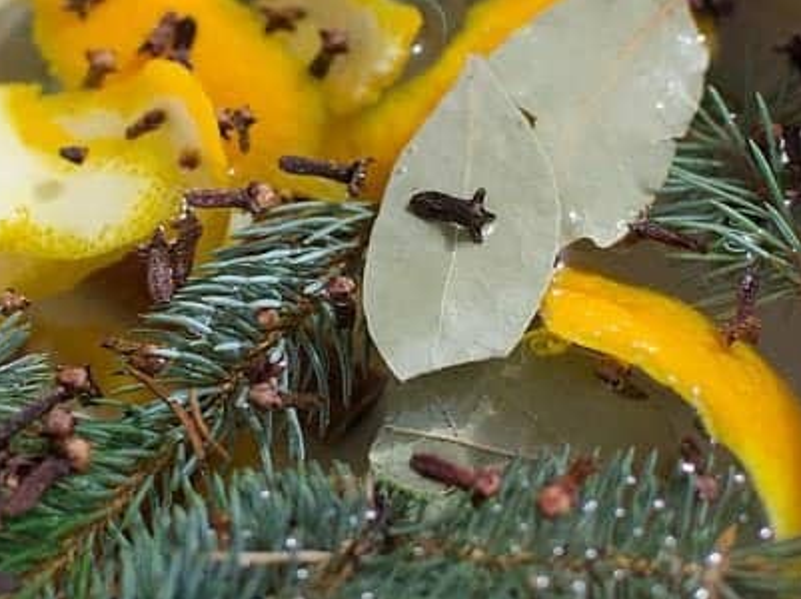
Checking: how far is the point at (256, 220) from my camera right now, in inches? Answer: It's about 16.9 in away.
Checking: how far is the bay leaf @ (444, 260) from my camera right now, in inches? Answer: It's about 16.7 in away.
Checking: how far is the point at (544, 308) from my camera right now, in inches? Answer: It's about 16.7 in away.
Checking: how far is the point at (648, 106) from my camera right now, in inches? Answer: It's about 17.6 in away.
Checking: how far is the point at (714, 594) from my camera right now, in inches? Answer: It's about 14.9 in away.
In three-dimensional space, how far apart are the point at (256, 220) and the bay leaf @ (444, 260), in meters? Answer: Estimated: 0.033 m.
